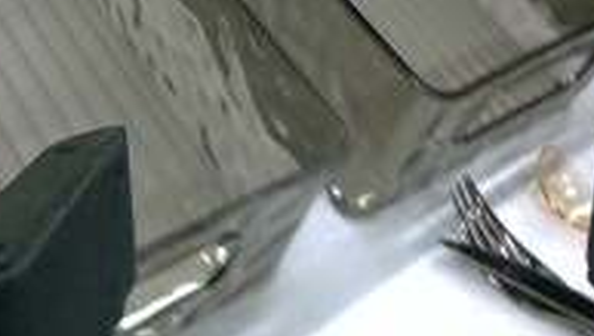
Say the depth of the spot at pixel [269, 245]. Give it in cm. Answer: 19.8 cm
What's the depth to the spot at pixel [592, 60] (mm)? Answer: 278 mm
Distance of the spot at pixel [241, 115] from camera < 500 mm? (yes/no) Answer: yes
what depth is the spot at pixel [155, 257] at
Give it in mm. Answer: 145 mm
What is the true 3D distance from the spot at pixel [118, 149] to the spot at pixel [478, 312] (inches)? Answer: 7.4 in
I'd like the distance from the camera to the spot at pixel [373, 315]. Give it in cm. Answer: 23.6 cm
